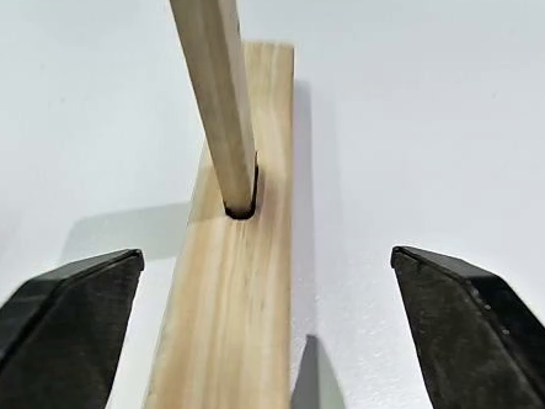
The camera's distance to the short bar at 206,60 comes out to 7.8 centimetres.
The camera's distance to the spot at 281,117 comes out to 15.6 centimetres.
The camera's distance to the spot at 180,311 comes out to 10.2 centimetres.
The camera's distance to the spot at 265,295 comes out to 10.7 centimetres.
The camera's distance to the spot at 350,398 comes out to 11.3 centimetres.
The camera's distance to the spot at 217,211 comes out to 12.5 centimetres.
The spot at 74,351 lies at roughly 6.4 centimetres from the camera.
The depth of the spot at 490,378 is 6.0 centimetres.
